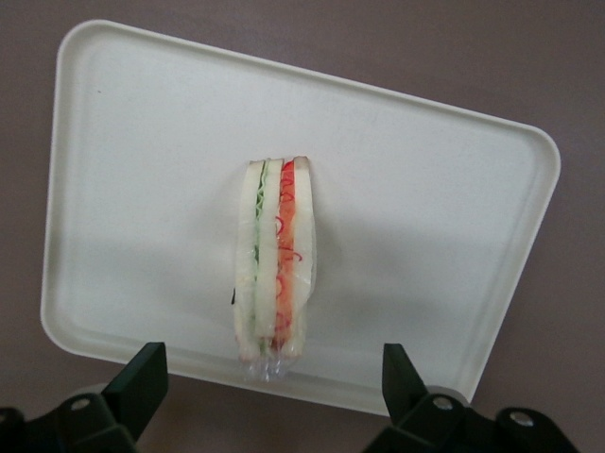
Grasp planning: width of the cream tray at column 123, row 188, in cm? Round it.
It measures about 27 cm.
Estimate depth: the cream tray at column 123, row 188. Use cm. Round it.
About 29 cm.
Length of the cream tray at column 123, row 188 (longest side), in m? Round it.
Approximately 0.38 m.
